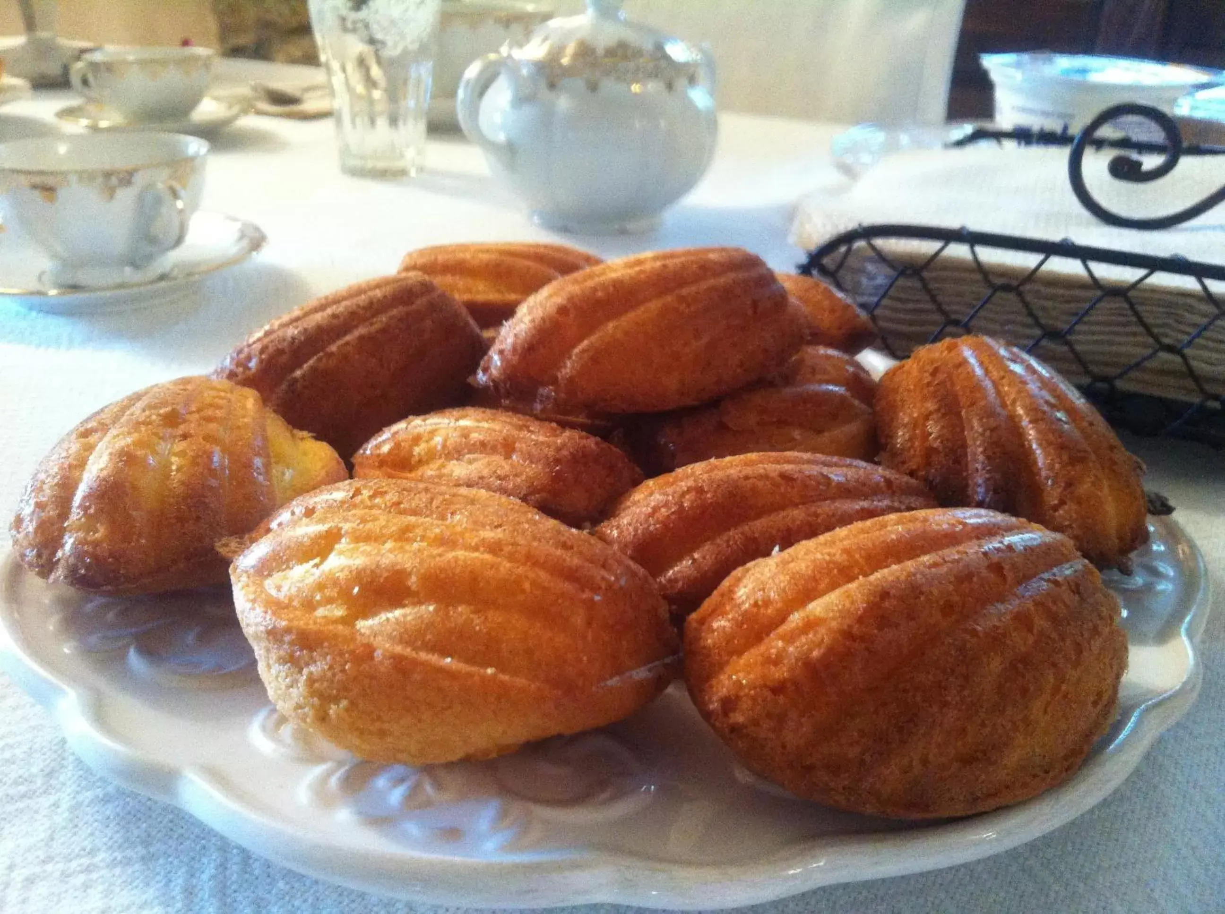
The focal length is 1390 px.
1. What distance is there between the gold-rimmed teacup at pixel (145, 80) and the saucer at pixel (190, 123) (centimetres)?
5.3 cm.
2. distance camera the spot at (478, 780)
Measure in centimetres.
44.9 cm.
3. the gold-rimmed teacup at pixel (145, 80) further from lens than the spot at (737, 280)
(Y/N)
Y.
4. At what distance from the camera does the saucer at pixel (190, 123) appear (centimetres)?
104.1 cm.
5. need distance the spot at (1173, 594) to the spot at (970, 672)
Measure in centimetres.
11.4 cm.
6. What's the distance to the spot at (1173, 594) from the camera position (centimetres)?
50.6 cm.
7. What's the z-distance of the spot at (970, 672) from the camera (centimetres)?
44.0 cm.
